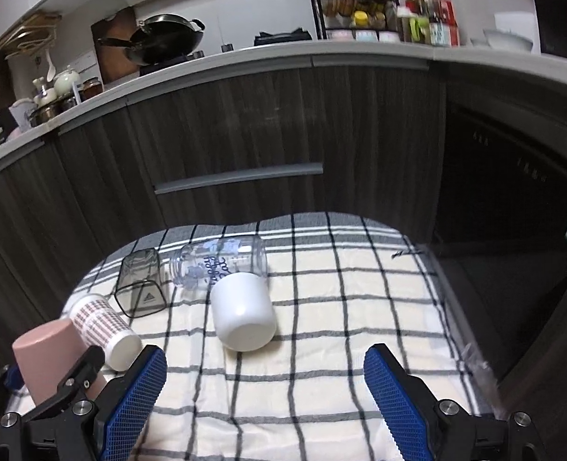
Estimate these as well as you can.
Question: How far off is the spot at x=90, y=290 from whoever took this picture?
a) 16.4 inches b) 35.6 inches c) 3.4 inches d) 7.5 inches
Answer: a

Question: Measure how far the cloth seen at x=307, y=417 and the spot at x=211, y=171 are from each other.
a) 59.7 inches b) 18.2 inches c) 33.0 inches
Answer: c

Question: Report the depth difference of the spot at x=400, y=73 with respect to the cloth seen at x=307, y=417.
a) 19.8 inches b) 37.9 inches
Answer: a

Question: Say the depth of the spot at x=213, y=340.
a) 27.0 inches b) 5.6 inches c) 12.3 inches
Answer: c

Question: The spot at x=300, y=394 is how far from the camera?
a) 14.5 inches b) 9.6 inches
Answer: b

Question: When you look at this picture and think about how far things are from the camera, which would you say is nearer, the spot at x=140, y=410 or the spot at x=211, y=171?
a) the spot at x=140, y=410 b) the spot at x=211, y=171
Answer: a

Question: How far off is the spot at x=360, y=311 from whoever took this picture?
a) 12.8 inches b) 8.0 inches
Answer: a

